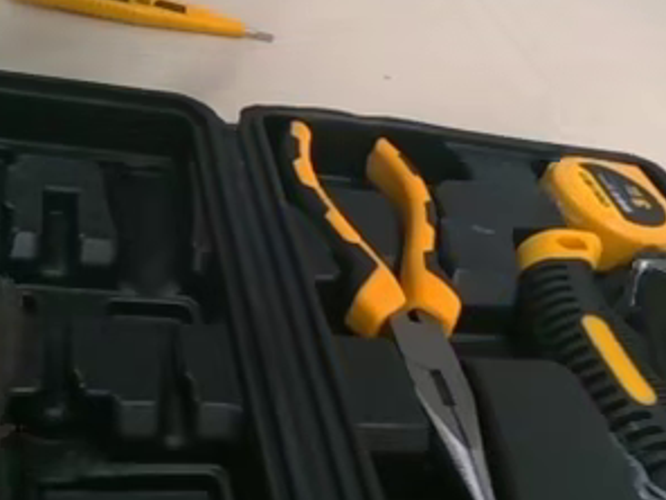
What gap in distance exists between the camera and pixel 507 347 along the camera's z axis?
28.7 centimetres

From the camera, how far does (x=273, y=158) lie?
30.4cm

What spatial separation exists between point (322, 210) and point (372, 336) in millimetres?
46

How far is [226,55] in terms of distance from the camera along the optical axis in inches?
16.25

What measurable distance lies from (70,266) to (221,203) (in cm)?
5.1

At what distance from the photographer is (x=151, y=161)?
0.302 m

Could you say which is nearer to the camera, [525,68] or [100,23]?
[100,23]

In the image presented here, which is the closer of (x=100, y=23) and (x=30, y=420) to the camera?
(x=30, y=420)

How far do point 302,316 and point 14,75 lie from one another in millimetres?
131

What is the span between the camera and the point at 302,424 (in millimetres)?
217

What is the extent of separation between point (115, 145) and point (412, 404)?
0.453ft

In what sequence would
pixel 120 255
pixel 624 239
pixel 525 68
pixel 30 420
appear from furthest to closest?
pixel 525 68
pixel 624 239
pixel 120 255
pixel 30 420

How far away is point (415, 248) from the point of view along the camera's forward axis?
0.938 ft

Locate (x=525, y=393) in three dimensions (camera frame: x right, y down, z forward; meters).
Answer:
(0.053, 0.039, 0.250)

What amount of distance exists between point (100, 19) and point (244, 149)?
0.150 m

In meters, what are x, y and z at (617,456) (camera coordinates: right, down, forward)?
(0.076, 0.054, 0.244)

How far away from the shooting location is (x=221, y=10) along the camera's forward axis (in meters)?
0.448

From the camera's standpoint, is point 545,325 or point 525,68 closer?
point 545,325

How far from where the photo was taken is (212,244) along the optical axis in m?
0.260

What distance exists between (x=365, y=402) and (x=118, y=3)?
25.2cm

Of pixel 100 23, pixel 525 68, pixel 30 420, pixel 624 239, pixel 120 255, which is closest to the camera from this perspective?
pixel 30 420

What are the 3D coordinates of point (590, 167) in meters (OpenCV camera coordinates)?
(0.103, -0.034, 0.360)

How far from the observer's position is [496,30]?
0.551 metres
